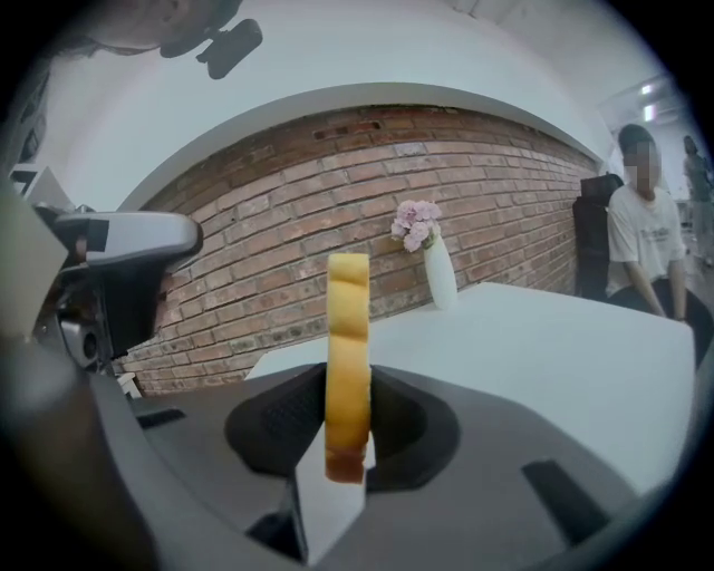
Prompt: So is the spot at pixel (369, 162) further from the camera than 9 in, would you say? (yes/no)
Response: yes

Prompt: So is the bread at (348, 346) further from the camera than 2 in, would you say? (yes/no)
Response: yes

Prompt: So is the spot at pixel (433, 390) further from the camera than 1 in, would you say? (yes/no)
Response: yes

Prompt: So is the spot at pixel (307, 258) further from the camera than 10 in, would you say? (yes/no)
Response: yes

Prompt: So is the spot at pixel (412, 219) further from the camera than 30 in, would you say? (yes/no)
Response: no

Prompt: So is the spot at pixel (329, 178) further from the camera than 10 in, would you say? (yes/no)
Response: yes

